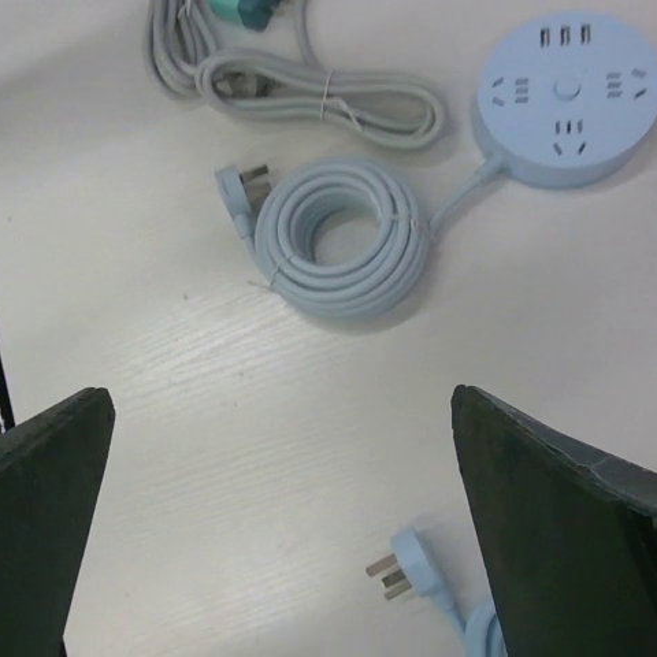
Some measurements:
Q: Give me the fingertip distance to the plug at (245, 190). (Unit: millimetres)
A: Around 275 millimetres, I'd say.
